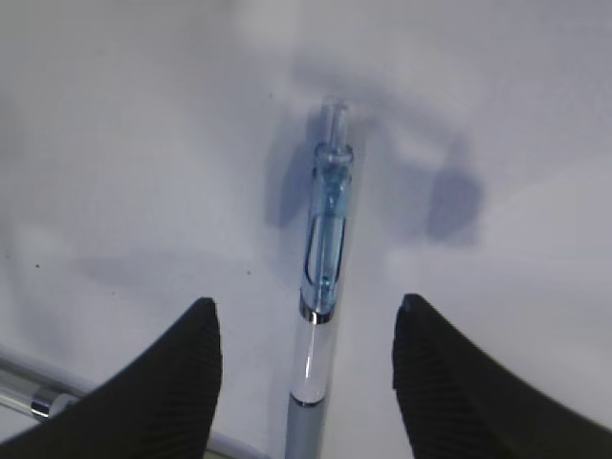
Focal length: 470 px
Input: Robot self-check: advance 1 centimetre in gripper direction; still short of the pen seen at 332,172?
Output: yep
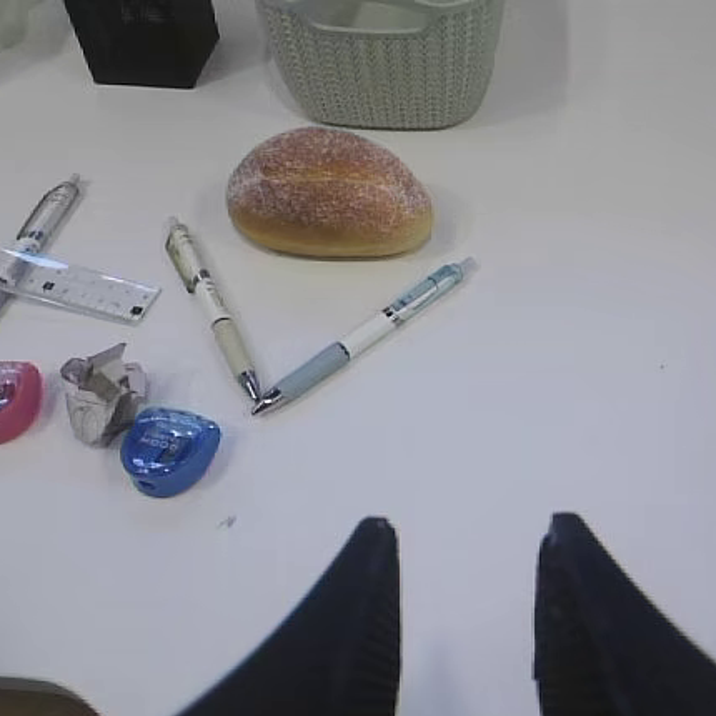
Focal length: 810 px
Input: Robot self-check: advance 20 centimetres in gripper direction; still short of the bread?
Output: yep
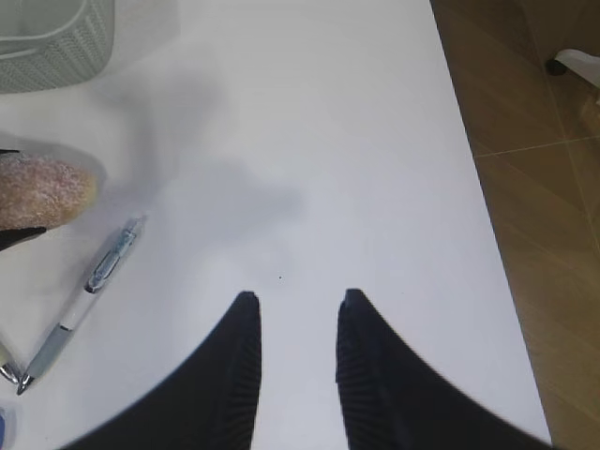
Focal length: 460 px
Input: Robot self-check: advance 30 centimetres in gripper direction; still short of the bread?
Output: nope
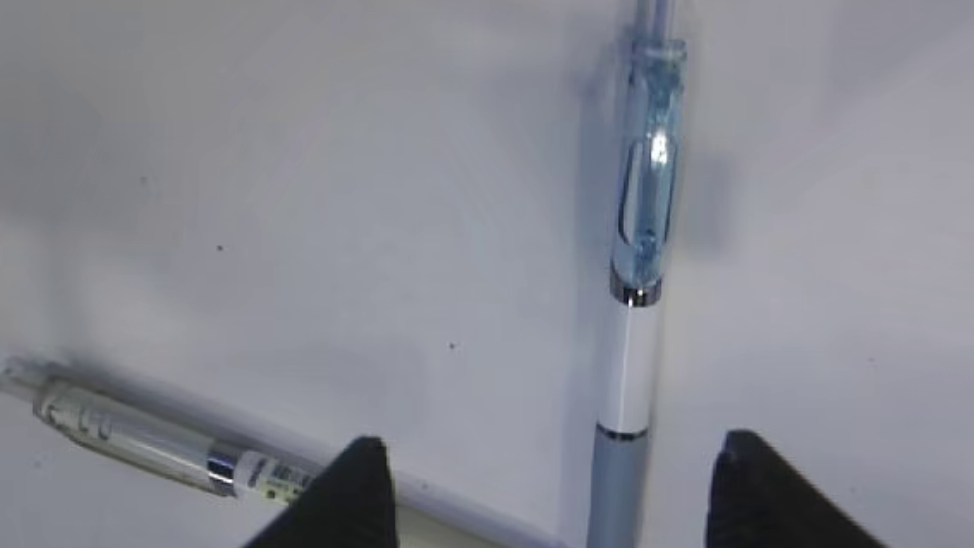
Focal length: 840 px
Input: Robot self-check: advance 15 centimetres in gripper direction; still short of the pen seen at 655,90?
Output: nope
